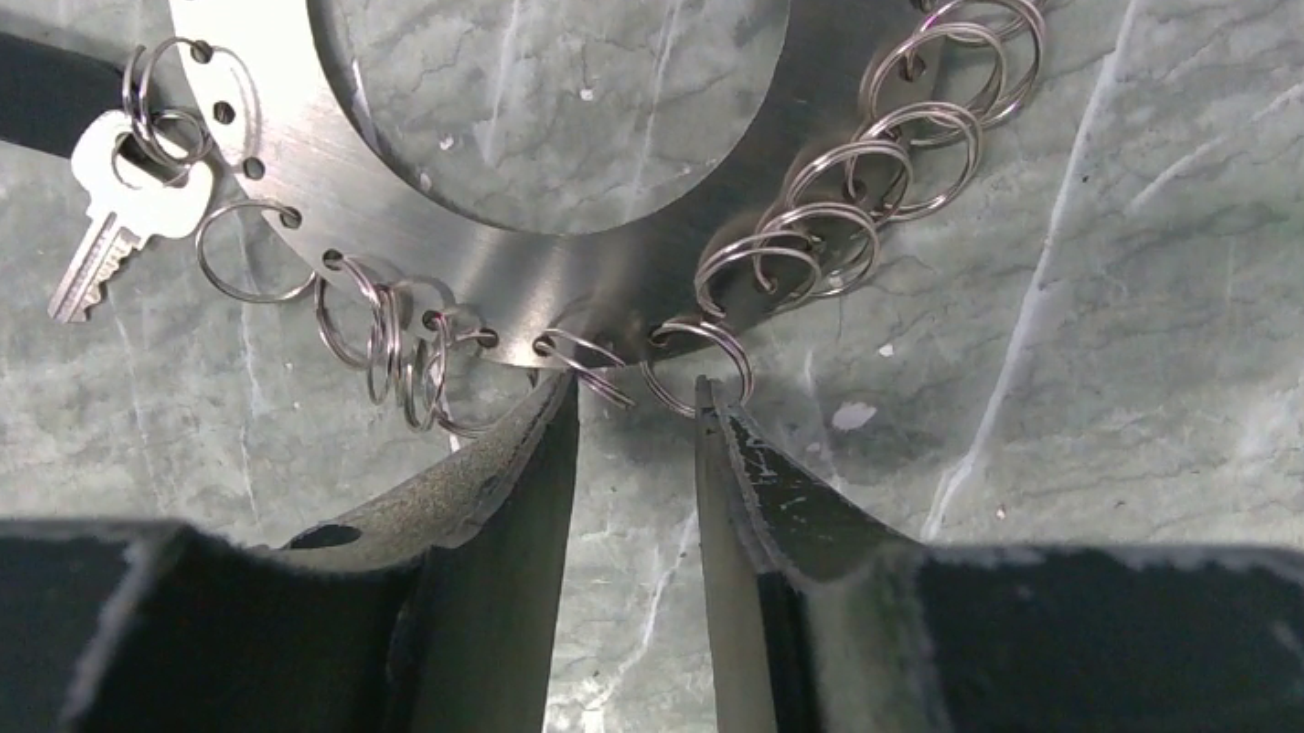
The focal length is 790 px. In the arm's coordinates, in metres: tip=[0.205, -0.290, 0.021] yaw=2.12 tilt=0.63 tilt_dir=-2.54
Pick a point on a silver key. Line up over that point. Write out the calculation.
Silver key: at (138, 207)
Going straight down, the gripper lands at: (639, 372)
Gap right in the picture ≈ -0.102 m
Gap up in the picture ≈ 0.032 m
Picture right, in the arm's axes = (cos(yaw), sin(yaw)) = (cos(2.12), sin(2.12)) = (-0.522, 0.853)
Picture up, in the arm's axes = (-sin(yaw), cos(yaw)) = (-0.853, -0.522)
Move = gap right × picture right + gap up × picture up = -0.102 × (-0.522, 0.853) + 0.032 × (-0.853, -0.522) = (0.026, -0.104) m
Goal = tip + move = (0.205, -0.290) + (0.026, -0.104) = (0.231, -0.394) m
Distance to move = √(0.026² + (-0.104)²) = 0.107 m
Lined up before the move (within 0.02 m)? 0.107 ≥ 0.02, so no
